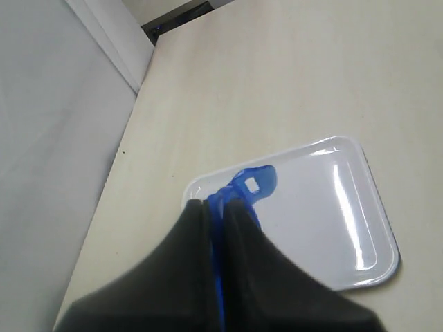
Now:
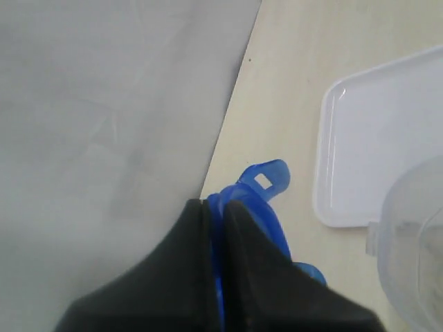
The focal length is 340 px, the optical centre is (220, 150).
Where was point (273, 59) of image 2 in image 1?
[144, 154]
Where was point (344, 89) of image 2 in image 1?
[199, 187]
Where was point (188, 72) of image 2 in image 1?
[59, 165]
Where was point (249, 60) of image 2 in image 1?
[123, 152]
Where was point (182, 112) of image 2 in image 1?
[50, 205]
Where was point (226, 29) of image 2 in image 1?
[101, 124]
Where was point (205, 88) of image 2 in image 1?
[77, 180]
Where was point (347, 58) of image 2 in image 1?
[203, 159]
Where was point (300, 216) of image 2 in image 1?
hidden
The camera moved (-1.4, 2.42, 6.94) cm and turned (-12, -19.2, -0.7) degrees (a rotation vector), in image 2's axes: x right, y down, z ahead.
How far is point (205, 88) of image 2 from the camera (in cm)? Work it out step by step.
Same point in image 1: (77, 180)
Lens distortion: small
Without the rotation = (77, 180) rotated by (12, 19.2, 0.7) degrees = (199, 107)
Parallax in y = 107 − 88 = 19 px
Pixels from centre = 107 − 150 = -43 px
Depth = (focal length × move down − pixels from centre × move ahead) / parallax = (340 × 2.42 − (-43) × 6.94) / 19 = (822.8 − (-298.42)) / 19 = 1121.22 / 19 = 59.0 cm
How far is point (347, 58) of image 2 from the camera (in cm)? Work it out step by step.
Same point in image 1: (203, 159)
Lens distortion: small
Without the rotation = (203, 159) rotated by (12, 19.2, 0.7) degrees = (321, 86)
Parallax in y = 86 − 58 = 28 px
Pixels from centre = 86 − 150 = -64 px
Depth = (focal length × move down − pixels from centre × move ahead) / parallax = (340 × 2.42 − (-64) × 6.94) / 28 = (822.8 − (-444.16)) / 28 = 1266.96 / 28 = 45.2 cm
